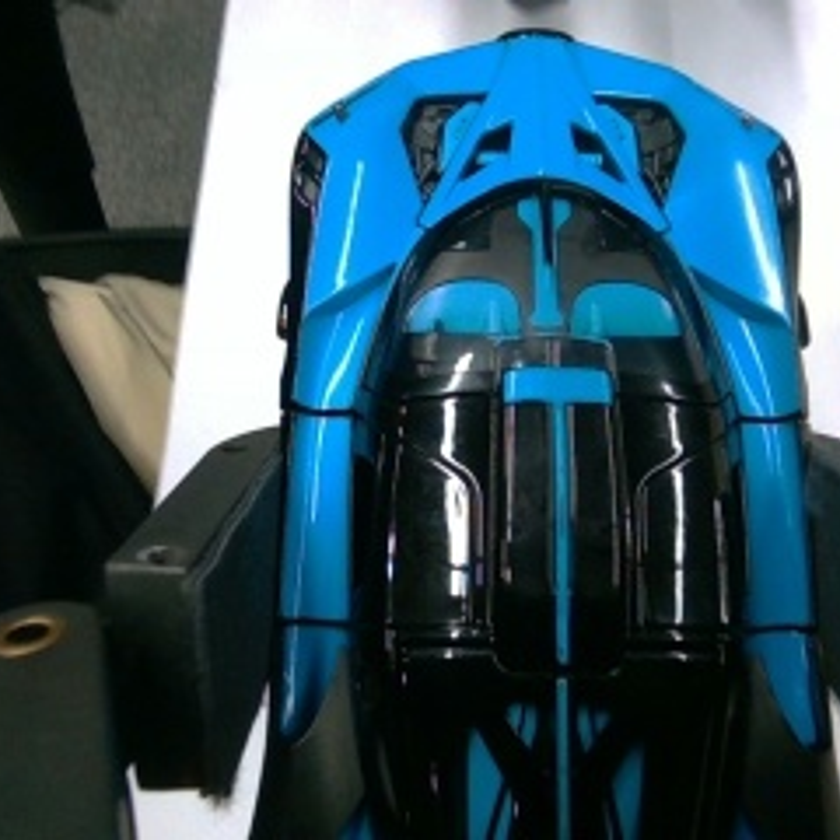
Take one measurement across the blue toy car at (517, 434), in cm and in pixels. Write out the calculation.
Real size ≈ 5.8 cm
Endpoints: (285, 434), (803, 434)
Size in the image = 803 − 285 = 518 px
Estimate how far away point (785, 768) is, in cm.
7.5
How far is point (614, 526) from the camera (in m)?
0.077
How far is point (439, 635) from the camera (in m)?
0.077
